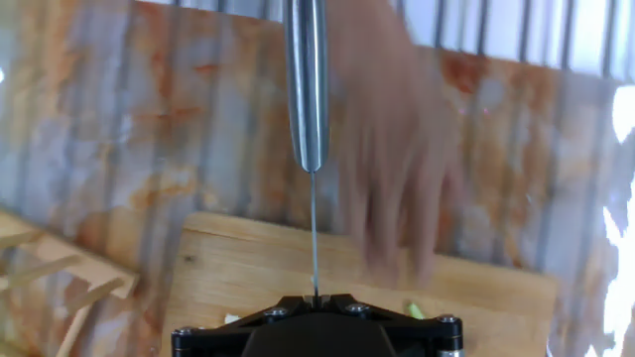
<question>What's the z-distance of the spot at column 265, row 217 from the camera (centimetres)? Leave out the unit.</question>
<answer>41.6</answer>
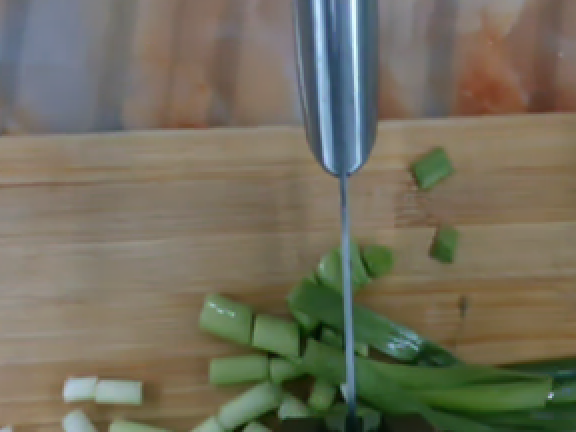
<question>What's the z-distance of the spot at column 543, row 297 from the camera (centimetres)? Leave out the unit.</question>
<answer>30.6</answer>
